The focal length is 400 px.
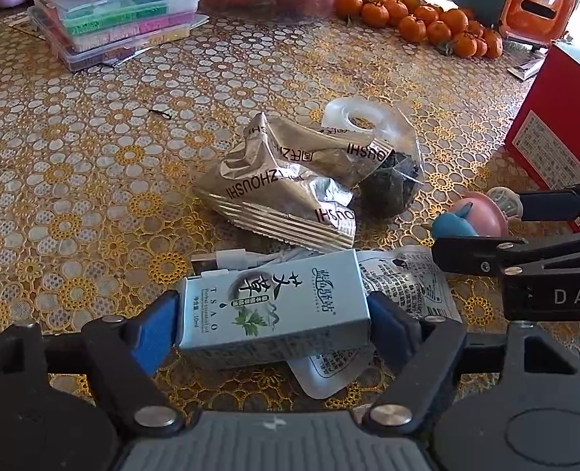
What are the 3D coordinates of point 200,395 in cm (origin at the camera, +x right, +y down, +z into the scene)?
(-3.8, 6.9, 16.0)

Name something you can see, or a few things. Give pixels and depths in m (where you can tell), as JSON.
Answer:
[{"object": "small box", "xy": [274, 308], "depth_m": 0.137}, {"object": "table", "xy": [8, 177], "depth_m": 0.211}, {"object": "white cable", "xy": [235, 259]}, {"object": "printed sachet", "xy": [406, 279], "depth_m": 0.189}, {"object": "crumpled foil bag", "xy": [277, 187], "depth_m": 0.185}]

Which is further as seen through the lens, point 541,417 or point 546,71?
point 546,71

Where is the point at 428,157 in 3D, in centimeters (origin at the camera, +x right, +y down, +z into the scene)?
(10.6, -5.8, 29.0)

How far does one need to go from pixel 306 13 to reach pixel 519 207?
335 millimetres

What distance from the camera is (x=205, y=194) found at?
0.209 meters

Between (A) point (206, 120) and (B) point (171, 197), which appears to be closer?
(B) point (171, 197)

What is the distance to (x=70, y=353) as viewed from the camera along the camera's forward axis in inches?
3.27

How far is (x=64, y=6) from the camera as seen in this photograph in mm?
270

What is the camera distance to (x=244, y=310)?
0.137 meters

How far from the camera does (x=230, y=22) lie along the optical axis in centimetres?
38.8

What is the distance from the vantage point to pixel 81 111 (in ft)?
0.853

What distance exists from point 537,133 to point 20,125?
411mm

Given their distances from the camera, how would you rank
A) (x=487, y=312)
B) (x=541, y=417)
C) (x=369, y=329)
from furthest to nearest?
(x=487, y=312), (x=369, y=329), (x=541, y=417)

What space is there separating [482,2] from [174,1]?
454 mm

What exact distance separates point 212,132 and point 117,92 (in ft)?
0.305

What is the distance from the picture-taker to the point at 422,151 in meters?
0.292

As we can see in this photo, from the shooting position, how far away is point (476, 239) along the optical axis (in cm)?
17.1
